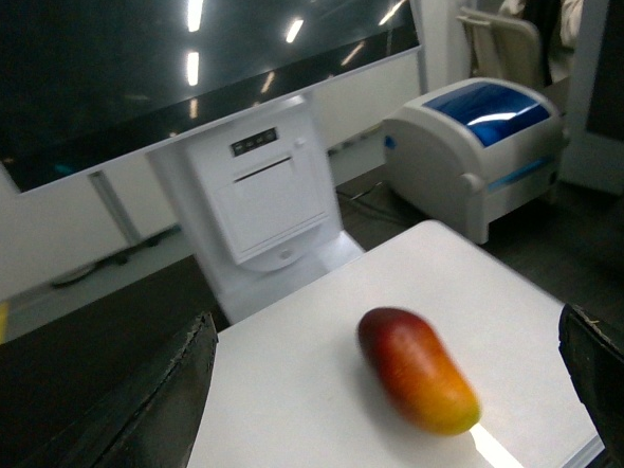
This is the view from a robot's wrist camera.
Toward which side edge of the image should the receipt printer be moved to line up with the gripper?
right

left or right: which way does the receipt printer go to reach the mango?
right

In this photo, would you say the receipt printer is down or up from the mango?
up

